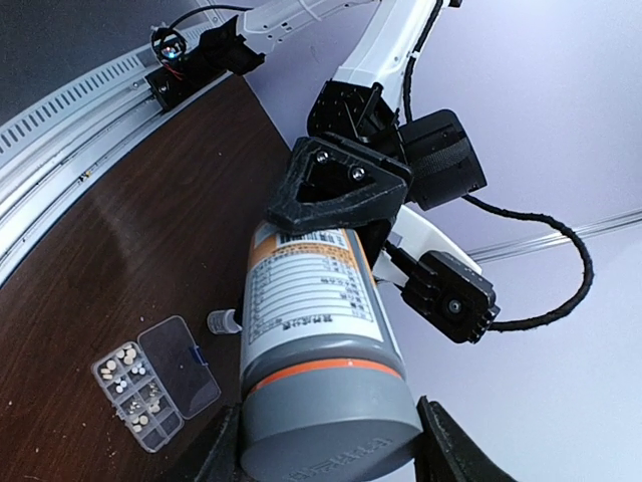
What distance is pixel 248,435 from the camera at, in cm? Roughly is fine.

7 cm

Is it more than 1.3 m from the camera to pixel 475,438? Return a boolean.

false

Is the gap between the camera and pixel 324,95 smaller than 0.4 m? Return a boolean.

true

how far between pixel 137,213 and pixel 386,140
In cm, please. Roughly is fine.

32 cm

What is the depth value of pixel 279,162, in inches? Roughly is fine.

28 in

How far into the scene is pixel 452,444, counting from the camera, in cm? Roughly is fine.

7 cm

